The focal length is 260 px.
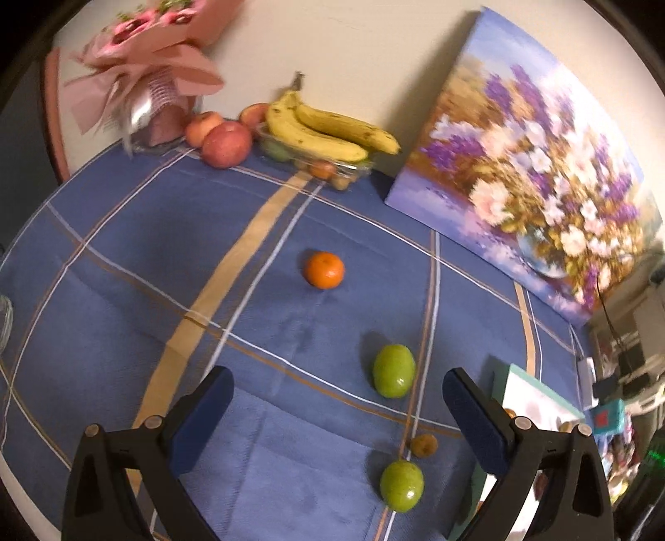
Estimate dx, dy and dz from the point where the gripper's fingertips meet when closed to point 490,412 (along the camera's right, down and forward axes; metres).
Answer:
(0.053, 0.007, -0.061)

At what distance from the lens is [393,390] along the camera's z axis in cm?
21.1

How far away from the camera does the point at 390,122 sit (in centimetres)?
35.8

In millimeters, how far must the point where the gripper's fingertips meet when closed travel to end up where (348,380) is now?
107

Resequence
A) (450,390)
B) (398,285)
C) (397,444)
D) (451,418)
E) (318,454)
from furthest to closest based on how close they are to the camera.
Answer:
1. (398,285)
2. (451,418)
3. (397,444)
4. (318,454)
5. (450,390)

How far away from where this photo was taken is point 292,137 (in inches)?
12.26

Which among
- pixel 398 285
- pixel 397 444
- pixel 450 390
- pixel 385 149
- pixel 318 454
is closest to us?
pixel 450 390

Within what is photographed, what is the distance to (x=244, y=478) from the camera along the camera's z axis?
0.15 meters

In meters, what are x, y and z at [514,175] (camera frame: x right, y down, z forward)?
(0.275, -0.181, 0.292)

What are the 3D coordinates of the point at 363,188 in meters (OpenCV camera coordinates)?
(0.044, -0.170, 0.391)

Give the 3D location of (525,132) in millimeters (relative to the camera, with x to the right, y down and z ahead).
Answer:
(280, -237, 242)

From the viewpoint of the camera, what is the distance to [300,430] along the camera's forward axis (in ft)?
0.63

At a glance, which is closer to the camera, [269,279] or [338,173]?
[269,279]

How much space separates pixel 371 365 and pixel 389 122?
1.252 feet

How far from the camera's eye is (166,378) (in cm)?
17.4

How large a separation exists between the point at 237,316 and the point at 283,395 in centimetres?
8.4

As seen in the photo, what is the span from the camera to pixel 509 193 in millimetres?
313

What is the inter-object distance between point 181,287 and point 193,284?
0.52 inches

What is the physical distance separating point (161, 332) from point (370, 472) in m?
0.23

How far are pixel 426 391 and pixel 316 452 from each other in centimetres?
13.0

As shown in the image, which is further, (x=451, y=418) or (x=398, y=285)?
(x=398, y=285)

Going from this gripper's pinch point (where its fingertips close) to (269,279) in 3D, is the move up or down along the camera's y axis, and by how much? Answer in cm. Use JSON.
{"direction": "up", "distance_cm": 4.9}

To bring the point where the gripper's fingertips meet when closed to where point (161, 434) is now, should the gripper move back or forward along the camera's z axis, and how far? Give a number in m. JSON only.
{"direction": "back", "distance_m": 0.075}

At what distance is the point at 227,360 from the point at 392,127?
42.2 centimetres

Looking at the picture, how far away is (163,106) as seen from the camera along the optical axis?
0.21 m

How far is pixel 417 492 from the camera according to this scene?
0.16m

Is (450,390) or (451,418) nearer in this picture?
(450,390)
